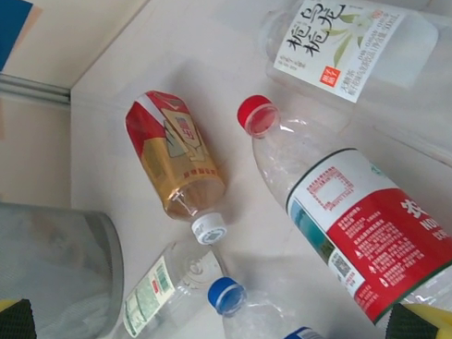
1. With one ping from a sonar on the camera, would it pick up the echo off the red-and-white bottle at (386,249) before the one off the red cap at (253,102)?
yes
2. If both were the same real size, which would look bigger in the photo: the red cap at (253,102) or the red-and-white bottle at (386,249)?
the red-and-white bottle
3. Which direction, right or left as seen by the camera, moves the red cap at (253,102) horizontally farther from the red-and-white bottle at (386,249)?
left
